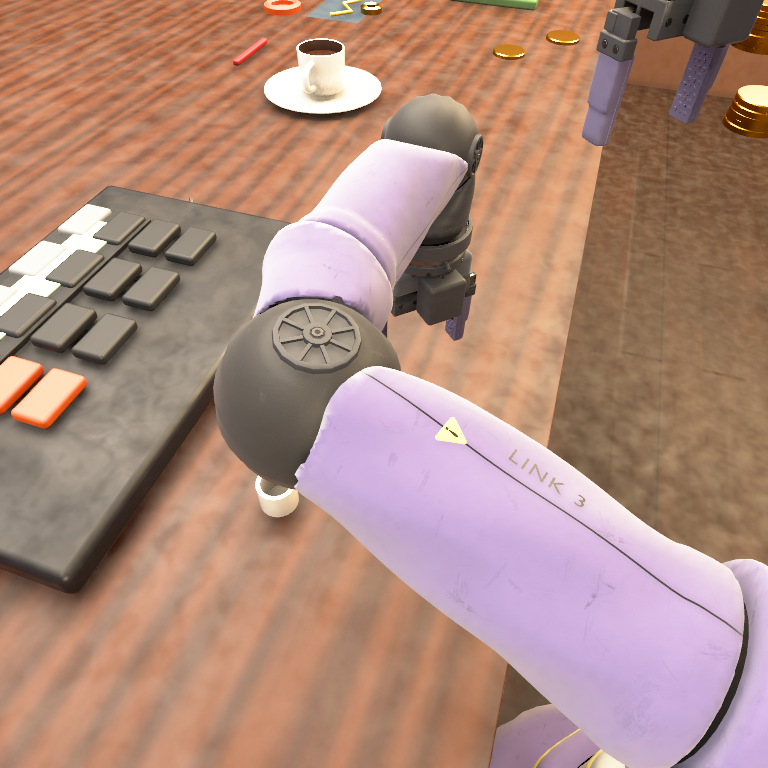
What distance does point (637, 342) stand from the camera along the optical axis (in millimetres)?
1864

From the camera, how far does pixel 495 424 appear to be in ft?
0.74

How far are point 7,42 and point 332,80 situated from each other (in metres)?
0.78

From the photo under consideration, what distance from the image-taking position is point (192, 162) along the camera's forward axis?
96.5 centimetres

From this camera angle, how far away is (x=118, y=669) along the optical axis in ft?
1.49

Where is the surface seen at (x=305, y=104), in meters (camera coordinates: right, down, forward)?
(-0.145, -0.518, 1.100)

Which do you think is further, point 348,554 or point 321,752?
point 348,554

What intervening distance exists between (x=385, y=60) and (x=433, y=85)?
0.16 metres

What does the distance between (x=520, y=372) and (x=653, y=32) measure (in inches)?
14.95

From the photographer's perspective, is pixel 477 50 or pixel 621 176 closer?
pixel 477 50

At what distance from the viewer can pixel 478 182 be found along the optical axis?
93.6cm

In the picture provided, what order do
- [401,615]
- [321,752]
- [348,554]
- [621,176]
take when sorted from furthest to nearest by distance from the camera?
[621,176] → [348,554] → [401,615] → [321,752]

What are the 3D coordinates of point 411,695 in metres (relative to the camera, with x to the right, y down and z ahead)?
(0.021, 0.234, 0.446)

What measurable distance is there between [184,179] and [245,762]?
808 millimetres

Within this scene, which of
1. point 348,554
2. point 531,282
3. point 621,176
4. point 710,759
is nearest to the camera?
point 710,759

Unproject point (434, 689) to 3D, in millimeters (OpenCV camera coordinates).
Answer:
(38, 231, 449)

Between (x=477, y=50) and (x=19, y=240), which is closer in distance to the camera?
(x=19, y=240)

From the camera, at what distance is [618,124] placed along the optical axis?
2.86 meters

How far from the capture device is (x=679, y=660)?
18.2 cm

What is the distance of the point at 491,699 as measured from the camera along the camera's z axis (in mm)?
445

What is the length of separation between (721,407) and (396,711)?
1585 mm

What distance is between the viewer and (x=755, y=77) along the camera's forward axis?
2982 mm

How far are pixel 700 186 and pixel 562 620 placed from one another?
2.78 metres
